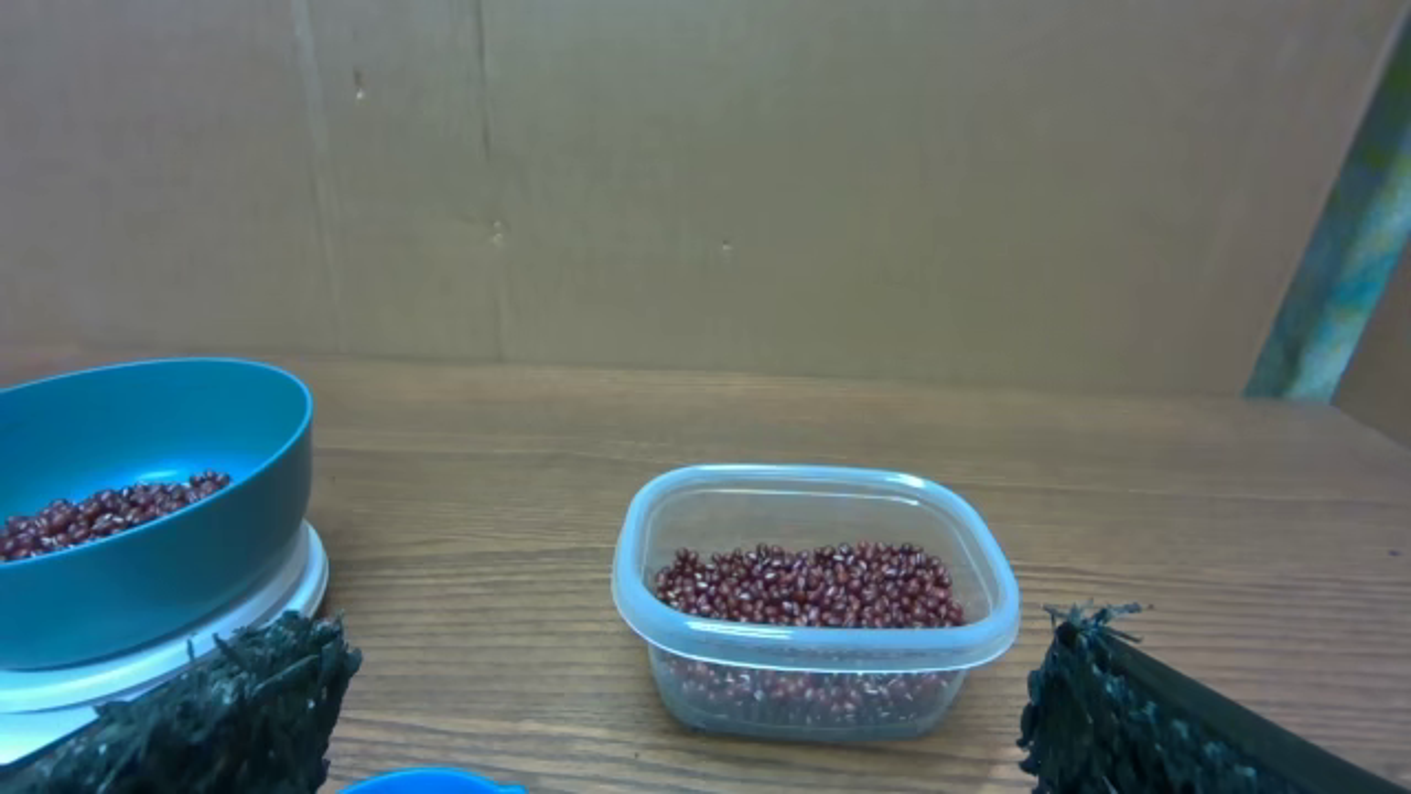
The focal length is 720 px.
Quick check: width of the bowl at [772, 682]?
151 millimeters.
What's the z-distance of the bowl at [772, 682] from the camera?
263 millimeters.
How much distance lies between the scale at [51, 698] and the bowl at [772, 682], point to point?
264 millimeters.
